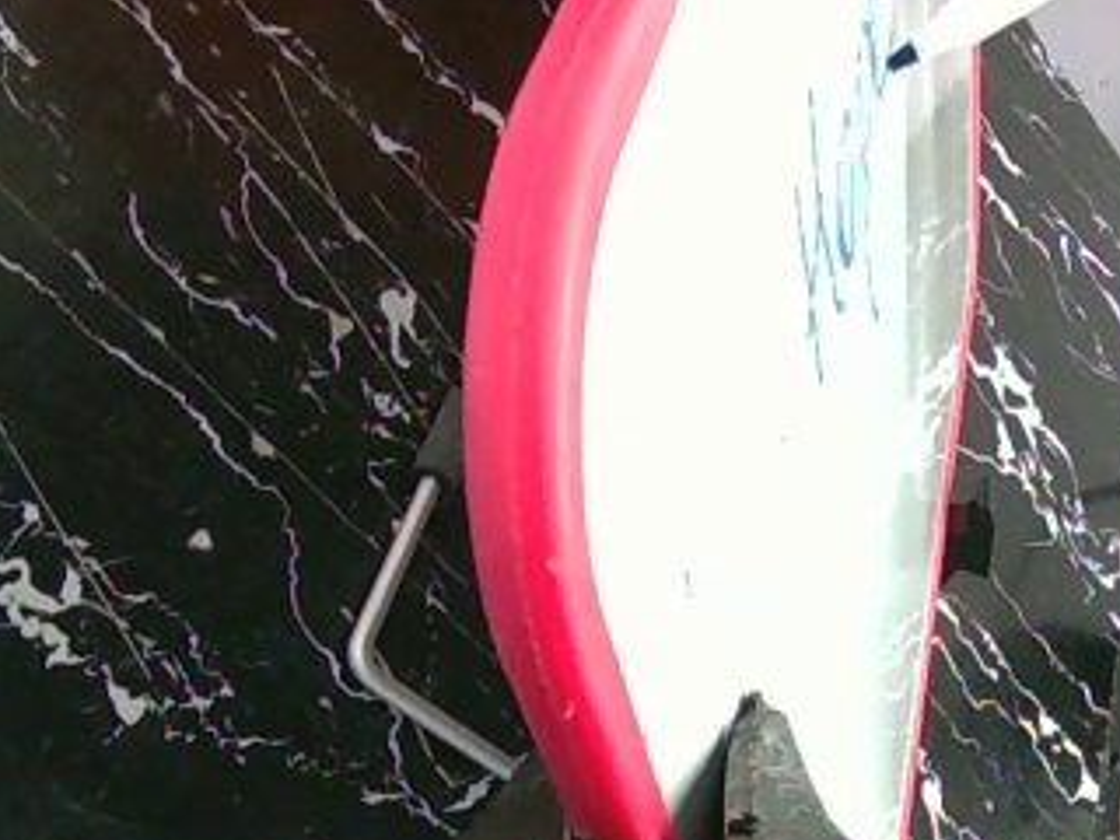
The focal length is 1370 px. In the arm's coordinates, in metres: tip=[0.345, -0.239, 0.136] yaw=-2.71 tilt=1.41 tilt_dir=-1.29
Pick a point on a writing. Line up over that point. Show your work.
Writing: at (834, 232)
Spot straight below the gripper: (656, 746)
Error right in the picture ≈ 0.016 m
Error up in the picture ≈ 0.072 m
Picture right, in the arm's axes = (cos(yaw), sin(yaw)) = (cos(-2.71), sin(-2.71)) = (-0.908, -0.418)
Picture up, in the arm's axes = (-sin(yaw), cos(yaw)) = (0.418, -0.908)
Move = error right × picture right + error up × picture up = 0.016 × (-0.908, -0.418) + 0.072 × (0.418, -0.908) = (0.016, -0.072) m
New position = tip + move = (0.345, -0.239) + (0.016, -0.072) = (0.361, -0.311) m
Distance to move = √(0.016² + (-0.072)²) = 0.074 m
Already lined up (within 0.02 m)? 0.074 ≥ 0.02, so no
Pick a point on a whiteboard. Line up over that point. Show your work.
Whiteboard: at (719, 313)
Spot straight below the gripper: (656, 746)
Error right in the picture ≈ -0.023 m (as if seen from straight overhead; perspective puts the point's pixel right of the landing spot)
Error up in the picture ≈ 0.027 m
Picture right, in the arm's axes = (cos(yaw), sin(yaw)) = (cos(-2.71), sin(-2.71)) = (-0.908, -0.418)
Picture up, in the arm's axes = (-sin(yaw), cos(yaw)) = (0.418, -0.908)
Move = error right × picture right + error up × picture up = -0.023 × (-0.908, -0.418) + 0.027 × (0.418, -0.908) = (0.032, -0.015) m
New position = tip + move = (0.345, -0.239) + (0.032, -0.015) = (0.377, -0.254) m
Distance to move = √(0.032² + (-0.015)²) = 0.035 m
Already lined up (within 0.02 m)? 0.035 ≥ 0.02, so no
